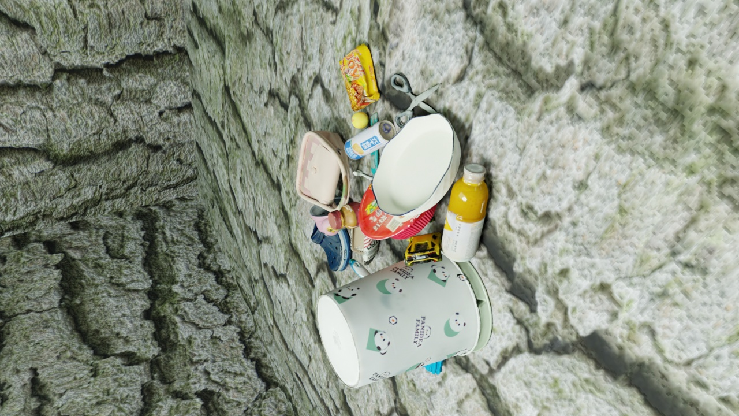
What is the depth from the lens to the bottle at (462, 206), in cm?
94.7
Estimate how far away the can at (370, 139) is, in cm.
119.3
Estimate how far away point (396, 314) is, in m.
1.19
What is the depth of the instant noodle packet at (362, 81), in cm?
120.5
